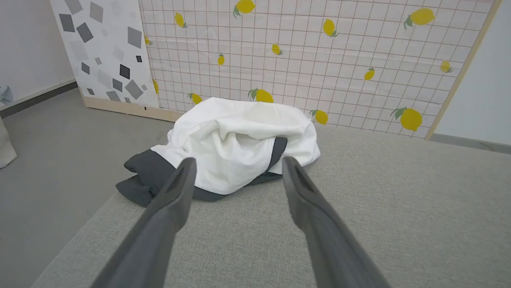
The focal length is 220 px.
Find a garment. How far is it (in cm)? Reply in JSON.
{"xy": [225, 132], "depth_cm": 28.8}
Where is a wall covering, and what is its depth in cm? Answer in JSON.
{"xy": [355, 59], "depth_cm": 80.4}
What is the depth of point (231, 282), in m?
0.21
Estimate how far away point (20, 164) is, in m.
1.00
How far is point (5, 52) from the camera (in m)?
1.26
